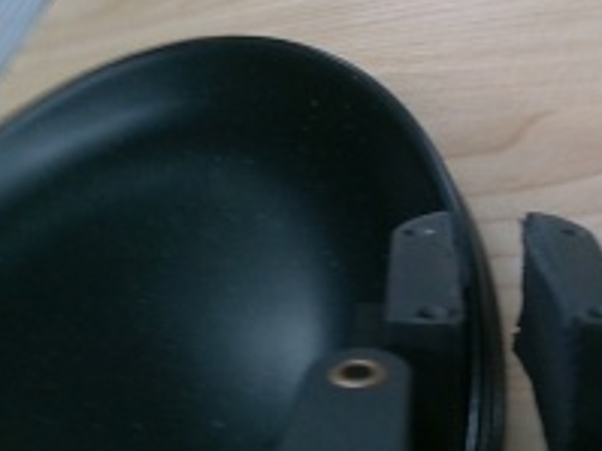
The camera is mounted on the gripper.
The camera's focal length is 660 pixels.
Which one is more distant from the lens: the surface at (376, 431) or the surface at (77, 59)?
The surface at (77, 59)
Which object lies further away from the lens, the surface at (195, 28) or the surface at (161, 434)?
The surface at (195, 28)
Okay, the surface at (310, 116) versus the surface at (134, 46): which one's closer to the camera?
The surface at (310, 116)
